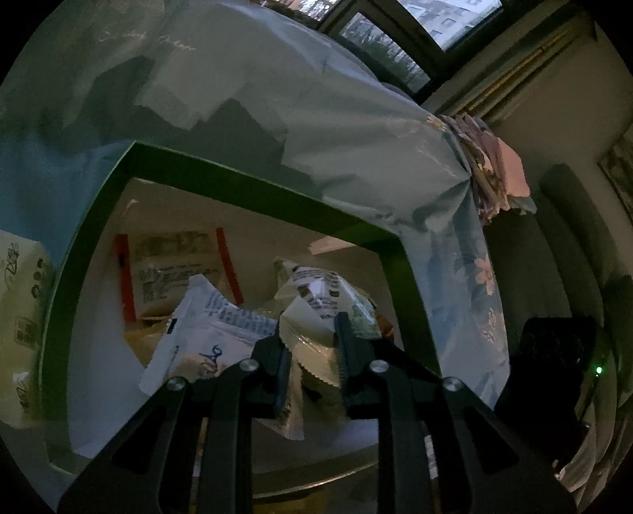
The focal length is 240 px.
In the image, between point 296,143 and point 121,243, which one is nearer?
point 121,243

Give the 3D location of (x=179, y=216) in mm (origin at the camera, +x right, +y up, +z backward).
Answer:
(-112, 34, -172)

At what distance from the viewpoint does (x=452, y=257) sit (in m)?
0.520

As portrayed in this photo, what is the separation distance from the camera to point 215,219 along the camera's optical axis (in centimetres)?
19.2

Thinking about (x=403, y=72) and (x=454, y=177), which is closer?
(x=454, y=177)

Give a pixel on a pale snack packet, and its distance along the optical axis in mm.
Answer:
(317, 305), 124 mm

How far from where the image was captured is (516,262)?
1.992 feet

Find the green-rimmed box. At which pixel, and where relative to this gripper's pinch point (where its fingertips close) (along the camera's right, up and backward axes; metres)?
[253, 186], offset (-0.050, 0.090, -0.047)

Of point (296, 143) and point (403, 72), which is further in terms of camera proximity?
point (403, 72)

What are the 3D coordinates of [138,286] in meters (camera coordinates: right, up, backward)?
(-0.127, -0.020, -0.138)

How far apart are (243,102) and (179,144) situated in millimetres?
98

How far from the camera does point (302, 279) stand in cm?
13.7

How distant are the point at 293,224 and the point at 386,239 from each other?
104 millimetres

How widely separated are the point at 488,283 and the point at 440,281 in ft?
0.703

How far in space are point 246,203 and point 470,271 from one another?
0.554 metres

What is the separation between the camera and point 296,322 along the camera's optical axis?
0.115 metres

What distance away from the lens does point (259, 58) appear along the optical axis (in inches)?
8.95

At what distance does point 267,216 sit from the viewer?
208 mm

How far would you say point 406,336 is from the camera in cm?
21.7
